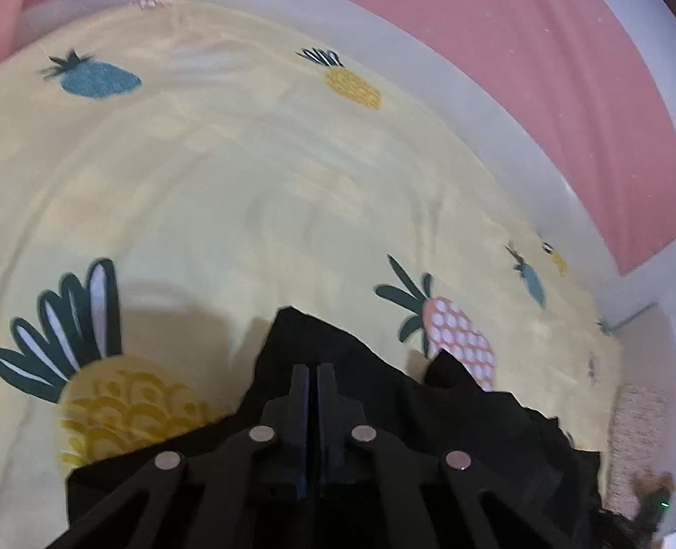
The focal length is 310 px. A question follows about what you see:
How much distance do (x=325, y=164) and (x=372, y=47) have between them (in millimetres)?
379

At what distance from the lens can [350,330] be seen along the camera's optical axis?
22.3cm

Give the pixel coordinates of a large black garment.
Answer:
[455,428]

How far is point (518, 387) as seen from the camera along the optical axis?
344 millimetres

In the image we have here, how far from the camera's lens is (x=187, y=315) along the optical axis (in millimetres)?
165

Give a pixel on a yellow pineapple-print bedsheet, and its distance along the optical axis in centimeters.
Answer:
(215,211), 21.5 centimeters

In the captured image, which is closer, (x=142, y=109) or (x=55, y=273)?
(x=55, y=273)

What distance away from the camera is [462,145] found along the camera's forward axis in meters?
0.593

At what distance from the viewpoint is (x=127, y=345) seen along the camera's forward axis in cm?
13.5

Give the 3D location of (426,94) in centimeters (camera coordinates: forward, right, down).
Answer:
(54.0, 19.0, -37.4)

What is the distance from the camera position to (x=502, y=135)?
56.4 cm

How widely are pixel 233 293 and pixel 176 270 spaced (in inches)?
1.59

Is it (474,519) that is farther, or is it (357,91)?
(357,91)

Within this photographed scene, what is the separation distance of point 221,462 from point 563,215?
0.907 metres

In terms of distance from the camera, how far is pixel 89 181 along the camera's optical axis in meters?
0.162

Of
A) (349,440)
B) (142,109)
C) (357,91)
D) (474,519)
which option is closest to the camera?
(474,519)

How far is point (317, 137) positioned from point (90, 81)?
28.0 cm

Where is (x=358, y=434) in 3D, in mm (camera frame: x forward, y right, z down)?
(76, 6, 43)

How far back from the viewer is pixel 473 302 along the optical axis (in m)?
0.358
